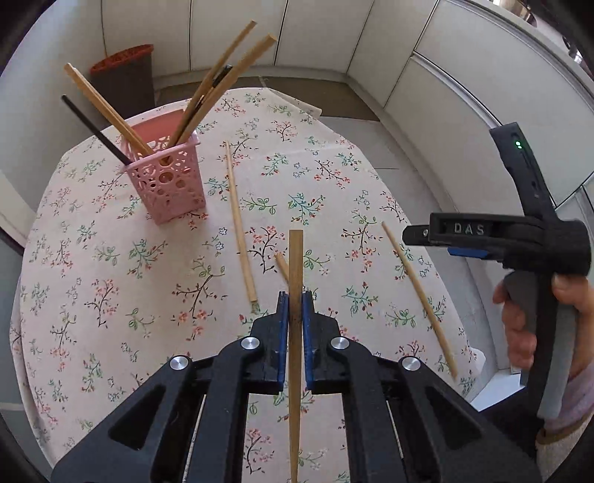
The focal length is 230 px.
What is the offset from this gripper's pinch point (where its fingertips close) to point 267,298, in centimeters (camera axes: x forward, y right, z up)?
(9.2, -2.9, -2.1)

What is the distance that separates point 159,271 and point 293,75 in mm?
1177

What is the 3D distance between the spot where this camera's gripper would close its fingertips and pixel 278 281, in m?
0.10

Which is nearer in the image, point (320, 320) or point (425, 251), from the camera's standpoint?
point (320, 320)

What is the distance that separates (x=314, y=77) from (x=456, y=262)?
1.11 meters

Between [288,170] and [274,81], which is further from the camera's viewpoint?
[274,81]

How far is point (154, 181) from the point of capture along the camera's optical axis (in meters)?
0.18

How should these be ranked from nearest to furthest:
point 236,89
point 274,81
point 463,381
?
point 463,381 → point 236,89 → point 274,81

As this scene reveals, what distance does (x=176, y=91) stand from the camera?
771 mm

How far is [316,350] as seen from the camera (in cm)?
7.7

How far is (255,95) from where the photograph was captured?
36.4 centimetres

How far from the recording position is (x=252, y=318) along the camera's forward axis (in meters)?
0.21

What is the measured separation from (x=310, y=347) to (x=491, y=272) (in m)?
0.76

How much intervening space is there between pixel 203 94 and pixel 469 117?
29.13 inches

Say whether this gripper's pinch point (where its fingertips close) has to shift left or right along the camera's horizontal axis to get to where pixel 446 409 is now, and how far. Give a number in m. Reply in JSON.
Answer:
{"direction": "right", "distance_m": 0.046}

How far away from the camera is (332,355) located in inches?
2.92

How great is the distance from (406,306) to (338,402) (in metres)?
0.14

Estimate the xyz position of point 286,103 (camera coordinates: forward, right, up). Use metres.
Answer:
(0.369, -0.020, 0.259)

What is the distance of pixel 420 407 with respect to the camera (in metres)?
0.05

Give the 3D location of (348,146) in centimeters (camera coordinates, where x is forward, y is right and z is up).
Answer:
(36.2, 8.8, 16.6)

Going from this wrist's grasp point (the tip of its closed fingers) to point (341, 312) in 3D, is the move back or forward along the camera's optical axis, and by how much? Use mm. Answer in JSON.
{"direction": "forward", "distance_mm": 100}

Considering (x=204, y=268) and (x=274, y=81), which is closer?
(x=204, y=268)

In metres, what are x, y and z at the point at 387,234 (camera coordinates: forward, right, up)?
(0.288, 0.121, 0.011)

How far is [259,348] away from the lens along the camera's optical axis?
7.6 centimetres

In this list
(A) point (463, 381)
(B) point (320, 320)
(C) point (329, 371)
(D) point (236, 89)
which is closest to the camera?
(C) point (329, 371)

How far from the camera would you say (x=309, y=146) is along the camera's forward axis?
344 millimetres

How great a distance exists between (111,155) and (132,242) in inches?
7.25
